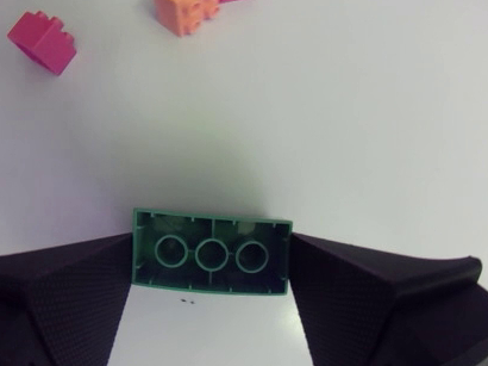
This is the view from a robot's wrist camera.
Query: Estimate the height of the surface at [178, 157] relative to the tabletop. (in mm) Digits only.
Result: 0
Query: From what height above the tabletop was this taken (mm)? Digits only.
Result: 130
